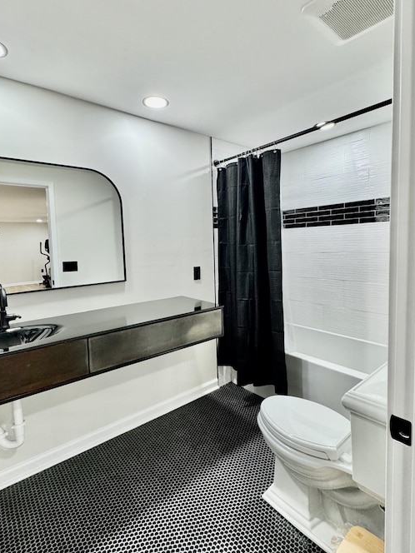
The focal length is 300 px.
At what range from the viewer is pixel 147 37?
1.23 metres

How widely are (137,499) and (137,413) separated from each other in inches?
25.3

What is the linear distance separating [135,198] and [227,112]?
0.87 meters

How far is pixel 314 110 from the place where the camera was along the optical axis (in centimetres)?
197

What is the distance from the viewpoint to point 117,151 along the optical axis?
196 centimetres

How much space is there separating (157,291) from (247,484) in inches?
51.4

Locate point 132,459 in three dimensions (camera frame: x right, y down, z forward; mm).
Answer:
(-463, 1111, 1867)

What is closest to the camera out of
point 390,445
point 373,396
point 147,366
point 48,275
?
point 390,445

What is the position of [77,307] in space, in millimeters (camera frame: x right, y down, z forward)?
(-818, 191, 1870)

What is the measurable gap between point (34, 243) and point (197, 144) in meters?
1.47

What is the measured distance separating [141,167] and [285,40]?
1.19 meters

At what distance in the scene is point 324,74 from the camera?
1.54 meters

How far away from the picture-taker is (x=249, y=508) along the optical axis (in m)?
1.52

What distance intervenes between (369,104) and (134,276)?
6.44 ft

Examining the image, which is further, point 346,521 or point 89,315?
point 89,315

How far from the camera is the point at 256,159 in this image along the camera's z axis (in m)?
2.16

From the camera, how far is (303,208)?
9.13 ft

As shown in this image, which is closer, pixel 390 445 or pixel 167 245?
pixel 390 445

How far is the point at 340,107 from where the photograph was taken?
194 cm

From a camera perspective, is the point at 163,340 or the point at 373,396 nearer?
the point at 373,396

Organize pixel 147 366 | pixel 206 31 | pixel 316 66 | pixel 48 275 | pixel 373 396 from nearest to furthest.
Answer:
pixel 373 396, pixel 206 31, pixel 316 66, pixel 48 275, pixel 147 366

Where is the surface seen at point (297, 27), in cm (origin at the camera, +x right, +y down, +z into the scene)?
(37, -105, 119)

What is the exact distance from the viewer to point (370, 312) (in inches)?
94.3
